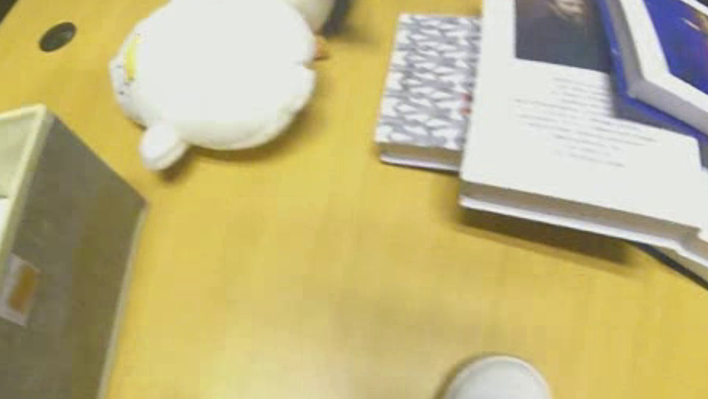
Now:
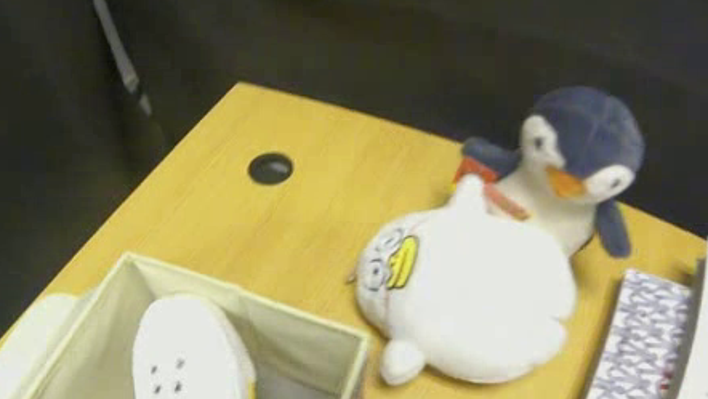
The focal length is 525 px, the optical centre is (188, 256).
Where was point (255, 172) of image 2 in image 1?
[45, 44]
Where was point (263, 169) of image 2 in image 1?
[51, 39]
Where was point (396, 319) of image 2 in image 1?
[144, 109]
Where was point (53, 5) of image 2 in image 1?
out of view
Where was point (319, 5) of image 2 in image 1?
out of view
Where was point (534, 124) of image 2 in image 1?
out of view
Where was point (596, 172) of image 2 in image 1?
out of view
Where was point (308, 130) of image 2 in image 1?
out of view
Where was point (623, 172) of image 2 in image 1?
out of view
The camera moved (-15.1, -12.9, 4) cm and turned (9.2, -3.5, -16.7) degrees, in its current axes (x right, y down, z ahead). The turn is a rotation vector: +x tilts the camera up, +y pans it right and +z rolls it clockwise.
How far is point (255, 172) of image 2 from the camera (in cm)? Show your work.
In image 1: (45, 44)
Lens distortion: too large to triangulate
Depth ≈ 64.0 cm
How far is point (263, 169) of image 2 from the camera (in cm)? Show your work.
In image 1: (51, 39)
Lens distortion: too large to triangulate
Depth ≈ 63.8 cm
